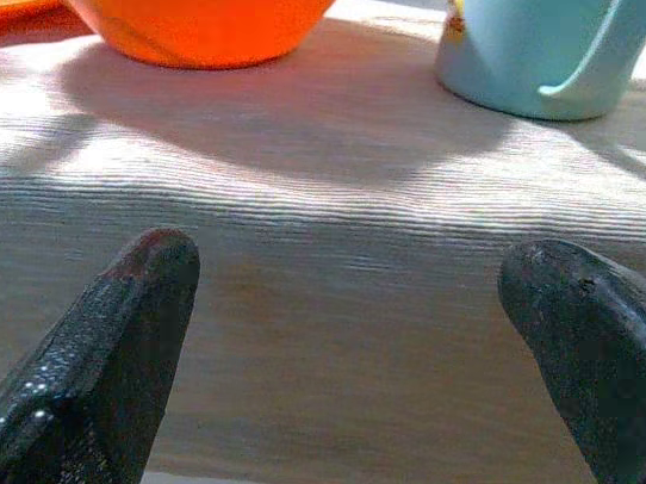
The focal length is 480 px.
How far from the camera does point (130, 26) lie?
0.172 meters

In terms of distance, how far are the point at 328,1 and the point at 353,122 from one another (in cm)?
6.1

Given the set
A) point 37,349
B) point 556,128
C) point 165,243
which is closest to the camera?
point 37,349

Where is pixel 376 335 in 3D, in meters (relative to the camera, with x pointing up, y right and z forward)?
(-0.027, 0.015, 0.143)

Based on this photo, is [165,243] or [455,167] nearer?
[165,243]

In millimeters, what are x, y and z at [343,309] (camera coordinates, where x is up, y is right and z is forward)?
(-19, 6, 138)

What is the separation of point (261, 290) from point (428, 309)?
0.047 meters

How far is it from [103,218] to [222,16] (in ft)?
0.287

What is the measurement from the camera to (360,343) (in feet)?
0.479

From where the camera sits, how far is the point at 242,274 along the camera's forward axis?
133mm

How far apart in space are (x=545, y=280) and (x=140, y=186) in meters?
0.097

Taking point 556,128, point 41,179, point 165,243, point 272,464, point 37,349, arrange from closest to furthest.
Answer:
1. point 37,349
2. point 165,243
3. point 41,179
4. point 556,128
5. point 272,464

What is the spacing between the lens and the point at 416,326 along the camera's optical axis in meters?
0.138

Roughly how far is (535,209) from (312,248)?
59 millimetres

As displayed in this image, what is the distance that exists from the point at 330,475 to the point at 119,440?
0.173 metres

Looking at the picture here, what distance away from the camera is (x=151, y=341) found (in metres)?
0.075

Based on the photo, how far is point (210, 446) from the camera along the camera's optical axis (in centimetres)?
21.6

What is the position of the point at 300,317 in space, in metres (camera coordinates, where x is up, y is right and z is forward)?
(-0.022, -0.007, 0.142)

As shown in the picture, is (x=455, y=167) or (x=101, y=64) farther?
(x=101, y=64)

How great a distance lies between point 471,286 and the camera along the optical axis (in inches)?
5.04

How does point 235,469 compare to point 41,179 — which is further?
point 235,469

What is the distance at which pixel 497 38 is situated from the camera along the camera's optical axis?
17.1 centimetres

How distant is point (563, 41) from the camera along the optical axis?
0.511ft
